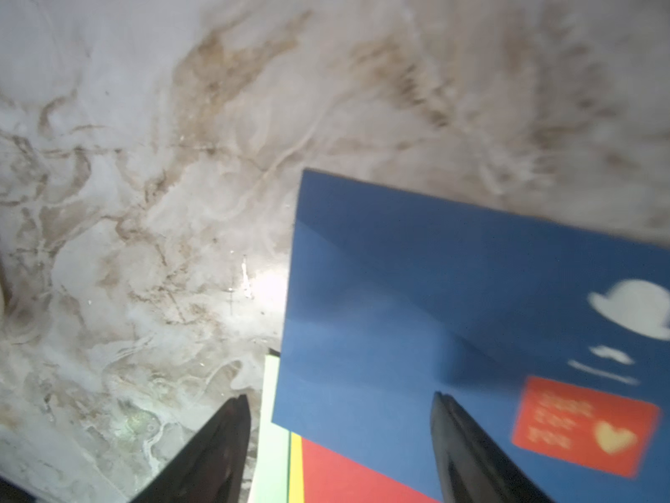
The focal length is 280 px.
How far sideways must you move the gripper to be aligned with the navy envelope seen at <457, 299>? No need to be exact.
right by 4 cm

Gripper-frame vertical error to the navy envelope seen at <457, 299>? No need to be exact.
up by 3 cm

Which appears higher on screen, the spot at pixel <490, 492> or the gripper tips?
the gripper tips

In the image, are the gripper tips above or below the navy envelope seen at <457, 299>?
below

